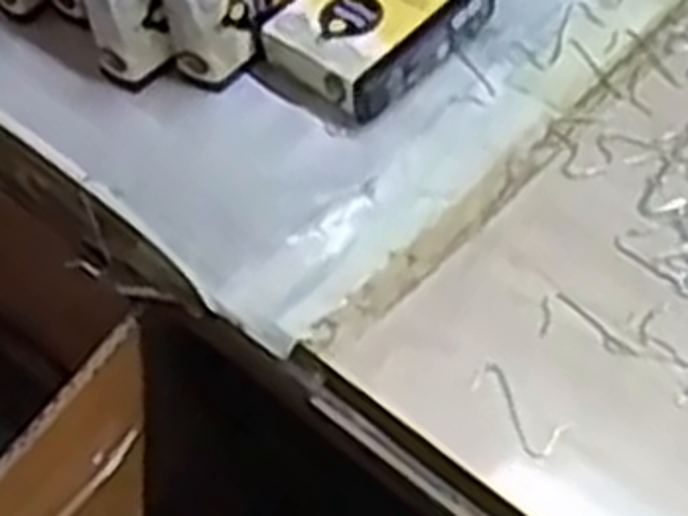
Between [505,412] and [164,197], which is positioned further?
[164,197]

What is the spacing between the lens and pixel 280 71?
536 mm

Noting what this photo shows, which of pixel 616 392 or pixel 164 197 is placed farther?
pixel 164 197

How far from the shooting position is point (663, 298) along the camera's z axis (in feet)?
1.483

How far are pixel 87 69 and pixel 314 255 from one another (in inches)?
5.36

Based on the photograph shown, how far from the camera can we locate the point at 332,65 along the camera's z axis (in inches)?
19.80

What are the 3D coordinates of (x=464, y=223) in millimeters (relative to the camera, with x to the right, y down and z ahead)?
(41, -12, 481)

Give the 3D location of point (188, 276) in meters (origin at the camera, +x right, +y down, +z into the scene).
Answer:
(-0.052, 0.006, 0.478)

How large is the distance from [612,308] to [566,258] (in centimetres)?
2.4

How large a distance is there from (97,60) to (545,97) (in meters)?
0.170

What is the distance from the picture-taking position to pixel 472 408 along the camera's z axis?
43.5cm

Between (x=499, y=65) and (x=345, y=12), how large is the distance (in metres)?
0.060

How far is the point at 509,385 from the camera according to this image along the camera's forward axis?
0.439 metres

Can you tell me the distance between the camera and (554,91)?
0.514 meters

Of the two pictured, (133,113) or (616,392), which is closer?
(616,392)

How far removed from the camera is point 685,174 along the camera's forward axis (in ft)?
1.581

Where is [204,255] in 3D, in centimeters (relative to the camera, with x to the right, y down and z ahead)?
(-4.7, -0.1, 48.1)

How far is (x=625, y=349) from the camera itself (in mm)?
443

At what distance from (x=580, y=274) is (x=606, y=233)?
0.74 inches

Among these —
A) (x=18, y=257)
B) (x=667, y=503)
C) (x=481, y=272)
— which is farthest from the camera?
(x=18, y=257)

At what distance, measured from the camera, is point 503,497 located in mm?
417

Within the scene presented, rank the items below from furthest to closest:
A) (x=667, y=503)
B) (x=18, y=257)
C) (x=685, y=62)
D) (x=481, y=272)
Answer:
(x=18, y=257), (x=685, y=62), (x=481, y=272), (x=667, y=503)

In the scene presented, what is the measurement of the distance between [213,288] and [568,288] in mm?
116
